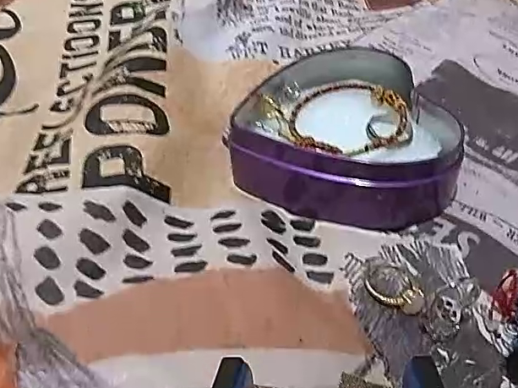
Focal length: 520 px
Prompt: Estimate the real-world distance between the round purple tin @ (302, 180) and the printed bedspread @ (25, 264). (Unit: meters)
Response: Around 0.113 meters

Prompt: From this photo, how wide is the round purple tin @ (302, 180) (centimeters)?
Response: Around 10.0 centimeters

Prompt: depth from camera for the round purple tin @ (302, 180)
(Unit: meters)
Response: Around 0.212 meters

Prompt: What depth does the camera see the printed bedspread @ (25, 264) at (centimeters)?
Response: Around 15.6 centimeters

